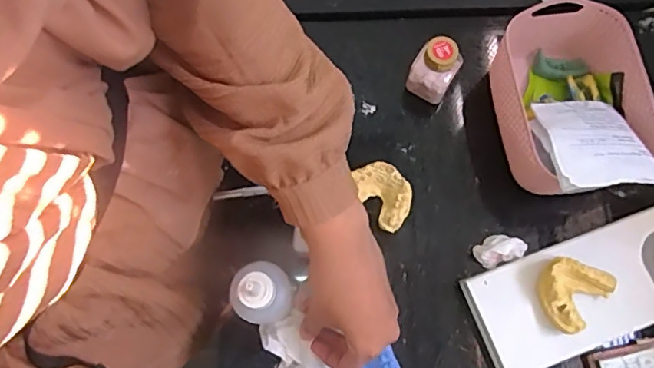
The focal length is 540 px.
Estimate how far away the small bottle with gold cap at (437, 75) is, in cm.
52.5
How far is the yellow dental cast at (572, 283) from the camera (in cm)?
45.7
